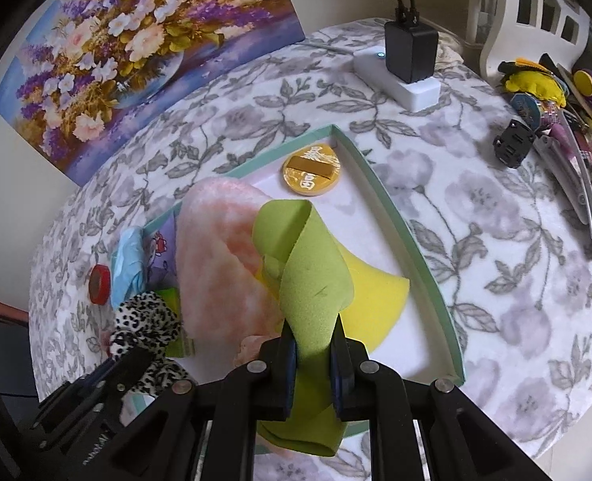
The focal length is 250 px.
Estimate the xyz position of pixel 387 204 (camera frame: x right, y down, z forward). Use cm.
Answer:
(6.8, -2.8, 17.3)

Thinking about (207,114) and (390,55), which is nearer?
(390,55)

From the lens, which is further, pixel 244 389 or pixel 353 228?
pixel 353 228

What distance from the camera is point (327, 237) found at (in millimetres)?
109

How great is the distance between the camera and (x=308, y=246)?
10.3cm

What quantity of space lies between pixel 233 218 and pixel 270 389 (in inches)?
5.33

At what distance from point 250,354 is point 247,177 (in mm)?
163

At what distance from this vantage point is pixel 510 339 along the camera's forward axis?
129 millimetres

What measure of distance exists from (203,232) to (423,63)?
258 mm

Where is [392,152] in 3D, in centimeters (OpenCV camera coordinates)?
(9.2, -8.7, 21.3)

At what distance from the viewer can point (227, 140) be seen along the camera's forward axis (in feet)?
0.921

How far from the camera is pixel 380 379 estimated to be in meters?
0.065

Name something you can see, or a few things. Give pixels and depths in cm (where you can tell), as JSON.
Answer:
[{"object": "black charger", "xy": [408, 66], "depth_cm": 18.1}, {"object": "yellow sponge", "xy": [372, 297], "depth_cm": 13.7}, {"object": "gold round tin", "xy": [311, 170], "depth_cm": 20.5}, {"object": "folded green cloth band", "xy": [305, 262]}]

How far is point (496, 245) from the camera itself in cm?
15.7

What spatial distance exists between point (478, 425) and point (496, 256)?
0.561 ft

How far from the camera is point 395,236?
0.177 meters

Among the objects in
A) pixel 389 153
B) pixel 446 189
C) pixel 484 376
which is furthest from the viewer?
pixel 389 153

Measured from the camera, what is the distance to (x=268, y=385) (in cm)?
6.9
